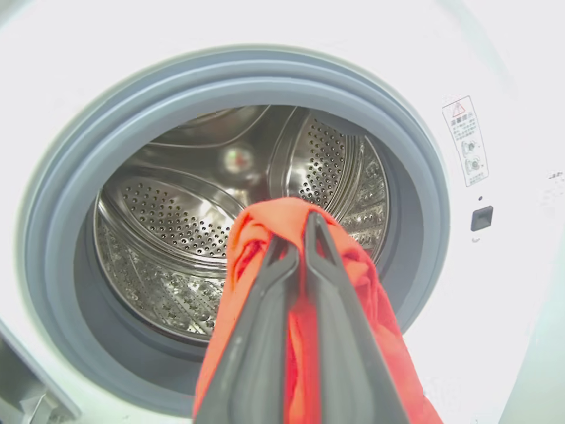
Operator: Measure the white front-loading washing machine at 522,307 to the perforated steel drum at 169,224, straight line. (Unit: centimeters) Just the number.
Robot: 62.2
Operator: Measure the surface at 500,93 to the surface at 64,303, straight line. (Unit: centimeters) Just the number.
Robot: 36.0
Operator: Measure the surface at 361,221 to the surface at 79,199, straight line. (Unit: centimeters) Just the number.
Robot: 50.0
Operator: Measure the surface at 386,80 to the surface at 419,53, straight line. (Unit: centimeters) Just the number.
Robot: 2.9
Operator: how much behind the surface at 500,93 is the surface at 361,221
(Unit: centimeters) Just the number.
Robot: 39.5
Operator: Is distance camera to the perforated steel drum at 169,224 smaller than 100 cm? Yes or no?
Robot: Yes
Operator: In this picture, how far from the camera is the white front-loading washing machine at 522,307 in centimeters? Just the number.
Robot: 30.9
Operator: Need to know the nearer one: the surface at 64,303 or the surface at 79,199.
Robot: surface at 79,199
